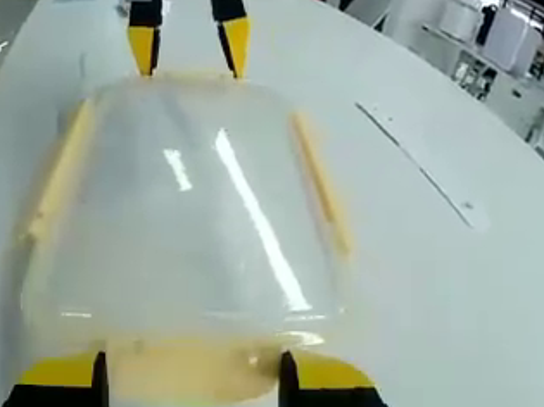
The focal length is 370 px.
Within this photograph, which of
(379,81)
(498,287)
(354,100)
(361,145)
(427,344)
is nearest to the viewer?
(427,344)

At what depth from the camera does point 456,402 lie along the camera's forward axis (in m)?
0.242

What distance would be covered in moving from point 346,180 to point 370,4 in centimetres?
178.4

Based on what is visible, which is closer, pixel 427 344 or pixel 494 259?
pixel 427 344

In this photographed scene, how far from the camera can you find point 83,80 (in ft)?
1.486

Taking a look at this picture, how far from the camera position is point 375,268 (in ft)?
1.083

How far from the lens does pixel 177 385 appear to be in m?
0.117

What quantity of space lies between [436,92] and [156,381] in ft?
3.139

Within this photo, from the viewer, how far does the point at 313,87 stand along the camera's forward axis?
2.038 ft

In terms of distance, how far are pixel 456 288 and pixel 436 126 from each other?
0.420 metres

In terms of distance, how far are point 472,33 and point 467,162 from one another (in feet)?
8.458

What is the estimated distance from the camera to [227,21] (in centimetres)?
25.1

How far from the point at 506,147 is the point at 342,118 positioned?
49.7 centimetres

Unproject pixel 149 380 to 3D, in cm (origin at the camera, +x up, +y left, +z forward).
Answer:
(-6.4, 4.1, 11.4)

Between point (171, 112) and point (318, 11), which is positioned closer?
point (171, 112)

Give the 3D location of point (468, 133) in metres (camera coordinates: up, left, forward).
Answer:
(0.145, -0.436, 0.704)

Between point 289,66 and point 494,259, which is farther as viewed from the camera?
point 289,66

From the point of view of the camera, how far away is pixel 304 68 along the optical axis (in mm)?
692

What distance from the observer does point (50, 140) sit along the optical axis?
338mm

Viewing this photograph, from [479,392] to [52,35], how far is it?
0.850 meters

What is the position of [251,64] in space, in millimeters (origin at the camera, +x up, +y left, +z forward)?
(252, 31, 631)

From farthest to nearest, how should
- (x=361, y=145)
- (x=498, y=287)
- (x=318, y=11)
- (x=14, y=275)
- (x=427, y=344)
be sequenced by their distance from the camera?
(x=318, y=11)
(x=361, y=145)
(x=498, y=287)
(x=427, y=344)
(x=14, y=275)

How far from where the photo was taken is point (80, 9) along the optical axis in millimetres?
734
